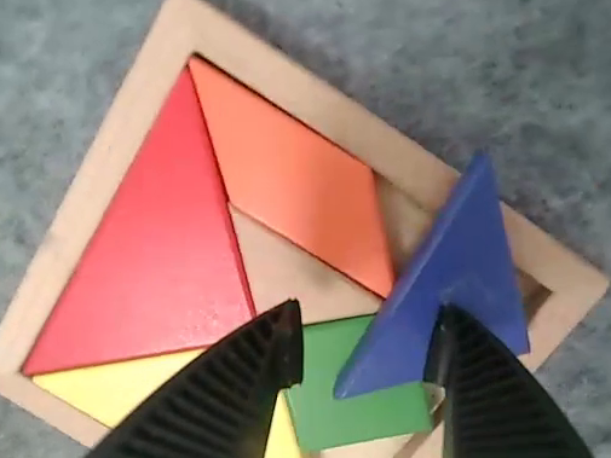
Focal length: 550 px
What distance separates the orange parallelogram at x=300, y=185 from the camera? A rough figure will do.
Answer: 5 inches.
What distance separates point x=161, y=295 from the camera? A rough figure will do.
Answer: 6 inches.
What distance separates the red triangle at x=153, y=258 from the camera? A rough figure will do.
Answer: 6 inches.
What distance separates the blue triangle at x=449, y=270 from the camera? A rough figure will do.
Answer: 5 inches.
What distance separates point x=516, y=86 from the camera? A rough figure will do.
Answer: 5 inches.
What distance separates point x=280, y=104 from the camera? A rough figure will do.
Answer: 5 inches.
